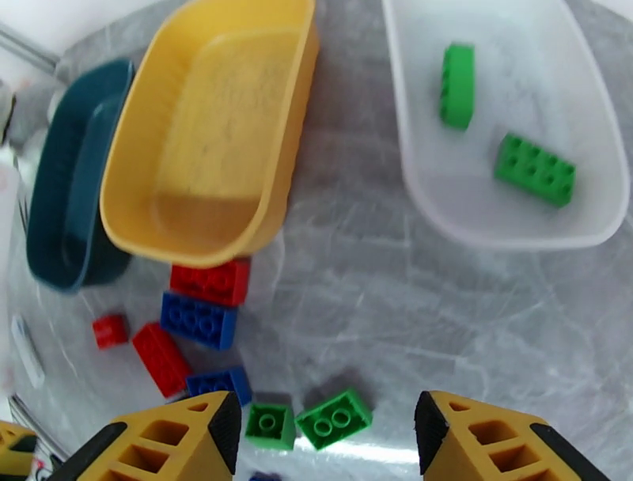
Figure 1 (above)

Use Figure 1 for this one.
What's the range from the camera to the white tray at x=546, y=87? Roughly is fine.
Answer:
0.22 meters.
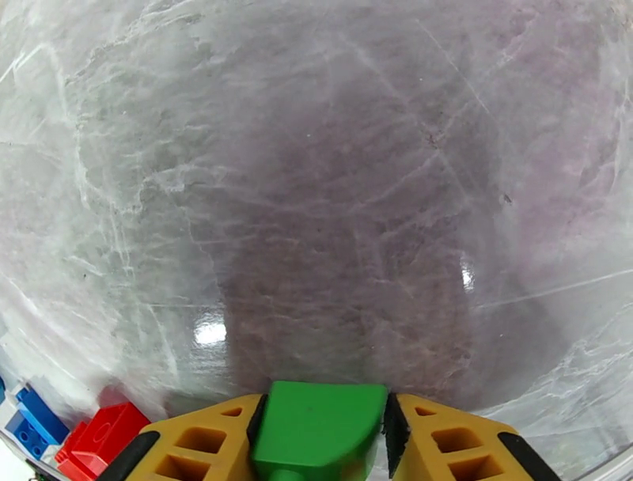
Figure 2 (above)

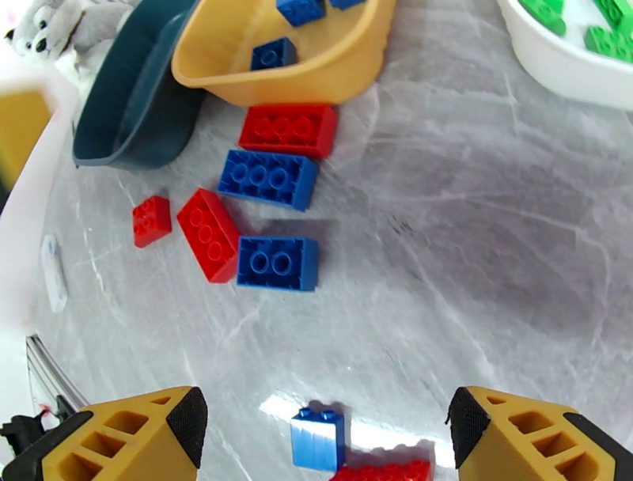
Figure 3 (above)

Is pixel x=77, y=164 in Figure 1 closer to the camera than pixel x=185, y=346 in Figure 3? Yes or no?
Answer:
No.
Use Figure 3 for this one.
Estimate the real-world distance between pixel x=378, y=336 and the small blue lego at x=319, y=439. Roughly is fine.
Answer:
0.08 meters.
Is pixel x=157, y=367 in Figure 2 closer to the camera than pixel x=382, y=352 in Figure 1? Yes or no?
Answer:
Yes.
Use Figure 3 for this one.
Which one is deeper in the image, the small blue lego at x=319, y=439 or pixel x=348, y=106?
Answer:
Pixel x=348, y=106.
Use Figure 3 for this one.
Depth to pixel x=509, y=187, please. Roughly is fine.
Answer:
0.17 meters.
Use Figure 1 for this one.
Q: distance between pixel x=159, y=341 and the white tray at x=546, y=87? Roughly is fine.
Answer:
0.40 meters.
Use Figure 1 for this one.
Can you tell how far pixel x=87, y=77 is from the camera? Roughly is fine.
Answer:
0.27 meters.
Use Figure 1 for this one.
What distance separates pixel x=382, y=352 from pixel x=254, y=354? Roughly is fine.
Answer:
0.10 meters.
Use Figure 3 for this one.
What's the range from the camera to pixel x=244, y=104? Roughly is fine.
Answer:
0.24 meters.
